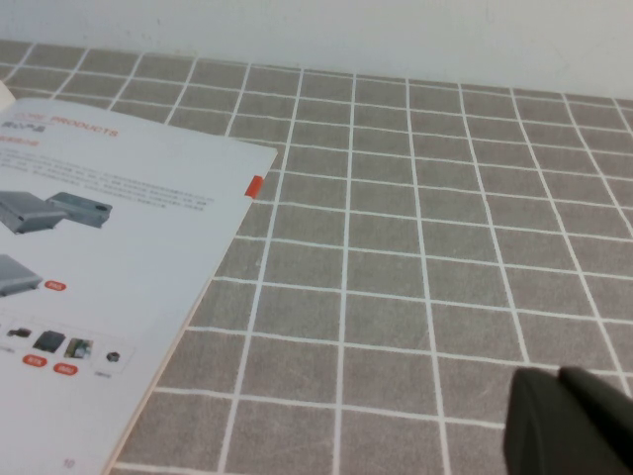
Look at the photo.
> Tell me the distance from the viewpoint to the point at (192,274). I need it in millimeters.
341 mm
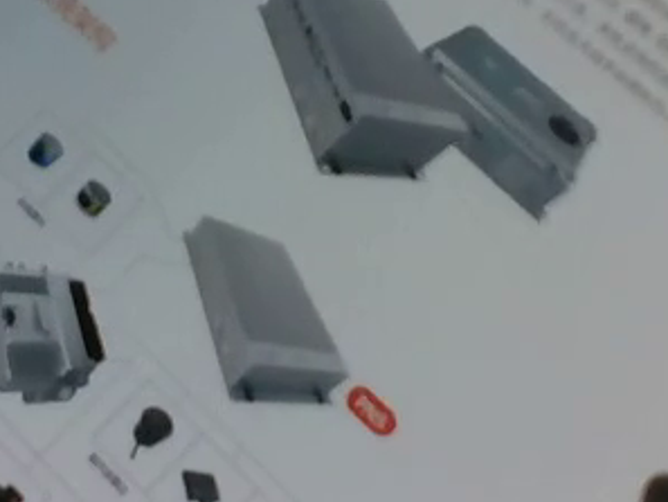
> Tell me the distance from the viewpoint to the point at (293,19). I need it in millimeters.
306 mm
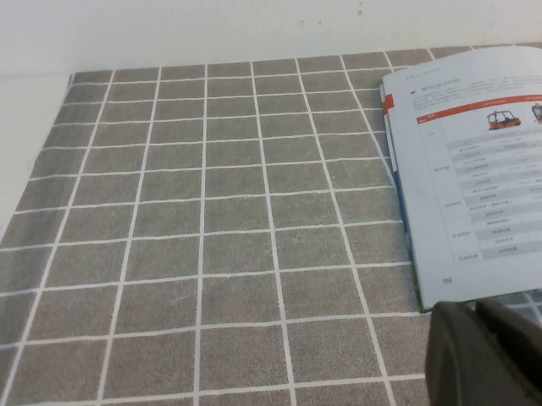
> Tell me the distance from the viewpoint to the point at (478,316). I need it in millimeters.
101 mm
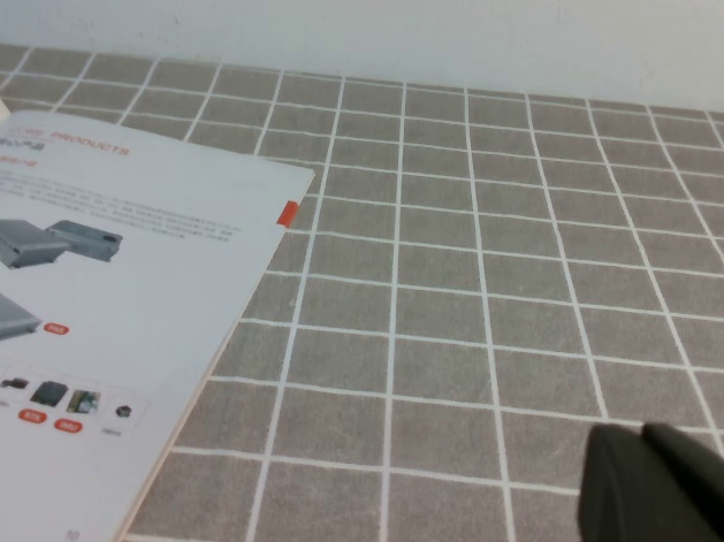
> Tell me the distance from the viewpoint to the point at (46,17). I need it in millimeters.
548 mm
